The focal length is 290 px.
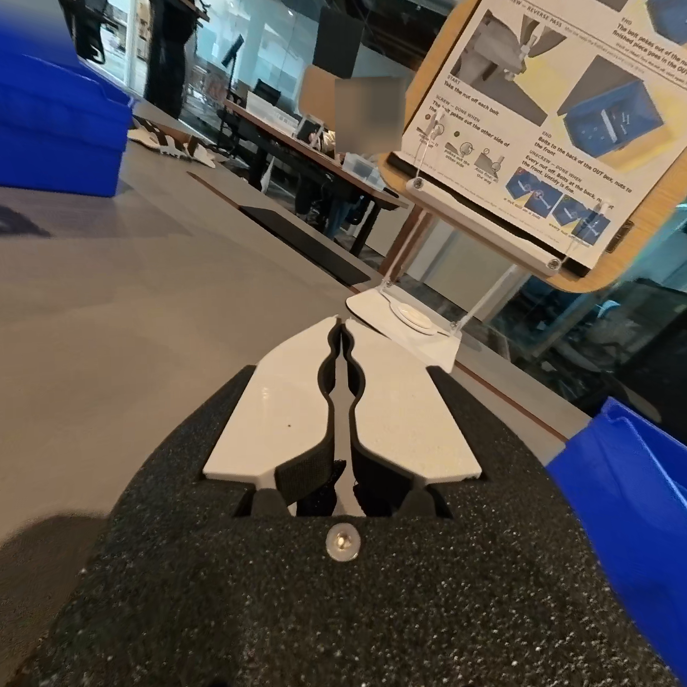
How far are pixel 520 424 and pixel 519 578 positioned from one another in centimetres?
37.2

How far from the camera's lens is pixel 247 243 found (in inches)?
15.78

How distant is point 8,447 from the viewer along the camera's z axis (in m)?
0.120

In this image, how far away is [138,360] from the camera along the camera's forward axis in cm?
18.0

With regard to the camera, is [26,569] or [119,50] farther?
[119,50]

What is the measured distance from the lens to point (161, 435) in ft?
0.497

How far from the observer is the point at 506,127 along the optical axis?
348 mm

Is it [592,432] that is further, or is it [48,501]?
[592,432]

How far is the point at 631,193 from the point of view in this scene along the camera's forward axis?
0.336 metres

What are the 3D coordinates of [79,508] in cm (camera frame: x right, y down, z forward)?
(-10.6, 6.6, 11.6)

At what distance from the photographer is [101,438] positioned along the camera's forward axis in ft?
0.453

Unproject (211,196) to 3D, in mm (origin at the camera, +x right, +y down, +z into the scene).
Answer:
(-223, -249, 487)

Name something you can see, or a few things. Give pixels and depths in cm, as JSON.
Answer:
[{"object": "white stand", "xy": [408, 323], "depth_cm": 42.7}, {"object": "instruction sheet", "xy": [538, 123], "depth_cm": 34.1}]

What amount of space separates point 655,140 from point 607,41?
4.75 inches

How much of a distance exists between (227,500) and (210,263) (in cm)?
30.4

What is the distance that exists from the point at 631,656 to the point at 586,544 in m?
0.014

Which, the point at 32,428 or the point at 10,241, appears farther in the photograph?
the point at 10,241

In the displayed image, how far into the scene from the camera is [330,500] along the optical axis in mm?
167
